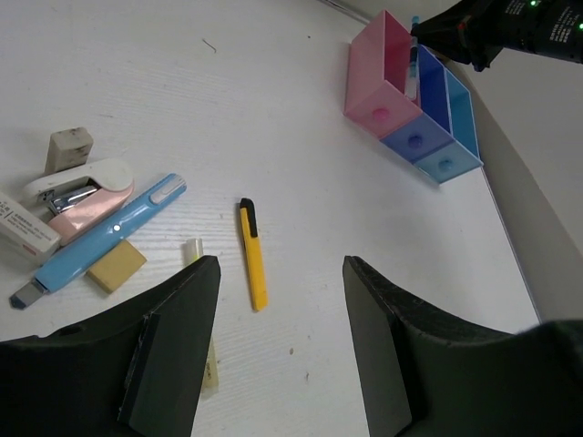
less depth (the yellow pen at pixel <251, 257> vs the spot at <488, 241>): yellow pen at pixel <251, 257>
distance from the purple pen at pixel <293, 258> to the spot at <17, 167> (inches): no purple pen visible
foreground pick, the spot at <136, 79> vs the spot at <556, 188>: spot at <136, 79>
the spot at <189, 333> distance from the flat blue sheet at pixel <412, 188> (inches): no flat blue sheet in this image
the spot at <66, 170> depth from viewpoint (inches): 9.1
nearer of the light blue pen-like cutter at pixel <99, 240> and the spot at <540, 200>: light blue pen-like cutter at pixel <99, 240>
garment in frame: false
